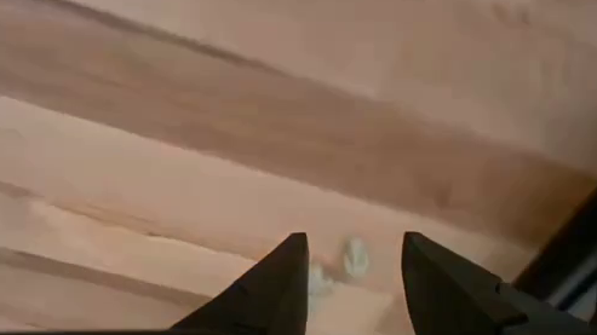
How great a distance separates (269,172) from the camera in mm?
165

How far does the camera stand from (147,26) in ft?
0.450

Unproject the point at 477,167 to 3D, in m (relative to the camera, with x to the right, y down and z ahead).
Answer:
(0.072, 0.000, 0.153)

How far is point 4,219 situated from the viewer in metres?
0.195

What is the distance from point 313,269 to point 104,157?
107mm

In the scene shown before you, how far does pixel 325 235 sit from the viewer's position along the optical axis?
18.1cm

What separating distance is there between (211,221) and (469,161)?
11.6cm

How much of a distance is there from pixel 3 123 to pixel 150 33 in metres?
0.079

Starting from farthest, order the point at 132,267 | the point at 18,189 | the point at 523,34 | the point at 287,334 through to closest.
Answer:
1. the point at 132,267
2. the point at 18,189
3. the point at 523,34
4. the point at 287,334

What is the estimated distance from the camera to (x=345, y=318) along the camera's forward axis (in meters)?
0.213

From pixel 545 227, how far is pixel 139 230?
187mm

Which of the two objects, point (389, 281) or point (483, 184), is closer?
point (483, 184)

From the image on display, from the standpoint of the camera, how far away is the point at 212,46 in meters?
0.139

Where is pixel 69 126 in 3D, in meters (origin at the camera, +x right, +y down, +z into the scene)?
(-0.091, -0.016, 0.162)

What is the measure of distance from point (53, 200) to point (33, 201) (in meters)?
0.010

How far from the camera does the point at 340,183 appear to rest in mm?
164

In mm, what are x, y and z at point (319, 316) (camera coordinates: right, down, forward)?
(12, 82, 213)

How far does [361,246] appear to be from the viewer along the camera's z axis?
0.182 m

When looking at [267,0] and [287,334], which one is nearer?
[287,334]

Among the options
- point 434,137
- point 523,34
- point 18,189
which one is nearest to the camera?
point 523,34

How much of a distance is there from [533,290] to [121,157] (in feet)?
0.634

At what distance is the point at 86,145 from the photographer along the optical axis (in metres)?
0.166

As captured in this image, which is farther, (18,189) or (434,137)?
(18,189)
